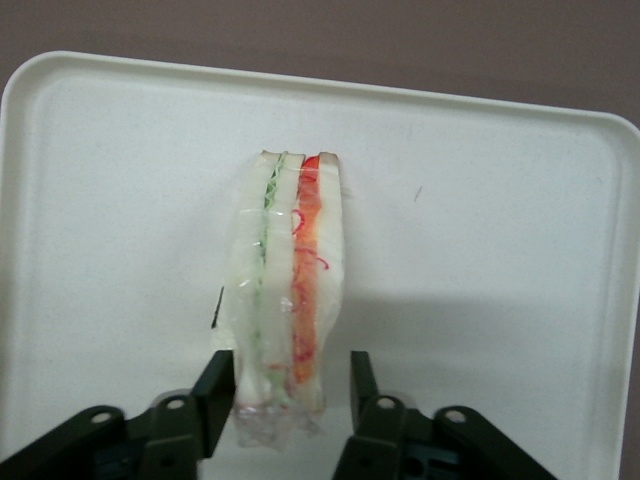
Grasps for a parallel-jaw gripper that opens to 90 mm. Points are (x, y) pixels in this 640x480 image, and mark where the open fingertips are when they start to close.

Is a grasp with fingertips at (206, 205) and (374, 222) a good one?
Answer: Yes

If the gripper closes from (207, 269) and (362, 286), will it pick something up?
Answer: Yes

